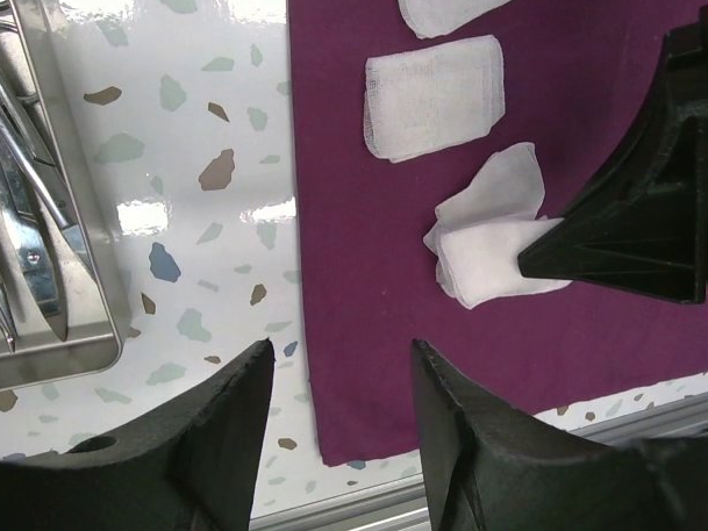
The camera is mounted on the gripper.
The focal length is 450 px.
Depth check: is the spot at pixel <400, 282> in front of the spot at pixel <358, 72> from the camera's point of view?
No.
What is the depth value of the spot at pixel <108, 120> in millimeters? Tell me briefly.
Estimated at 192 millimeters.
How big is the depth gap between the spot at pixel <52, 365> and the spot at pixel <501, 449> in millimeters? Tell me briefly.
The spot at pixel <52, 365> sits 151 millimeters further back.
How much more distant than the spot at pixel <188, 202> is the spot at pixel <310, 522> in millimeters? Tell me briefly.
Looks like 115 millimeters.
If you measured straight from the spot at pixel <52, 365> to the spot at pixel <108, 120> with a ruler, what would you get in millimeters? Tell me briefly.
Roughly 116 millimeters.
